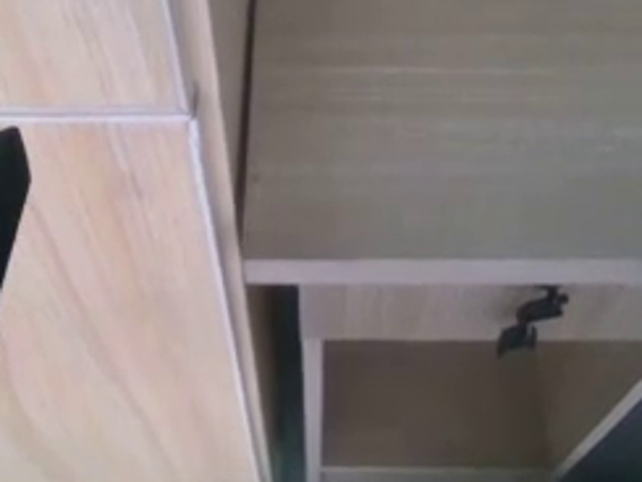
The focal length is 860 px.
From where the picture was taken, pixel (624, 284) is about 0.465 m away.
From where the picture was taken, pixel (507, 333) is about 0.509 m away.
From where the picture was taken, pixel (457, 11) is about 0.525 m away.
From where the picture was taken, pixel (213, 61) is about 0.351 m away.
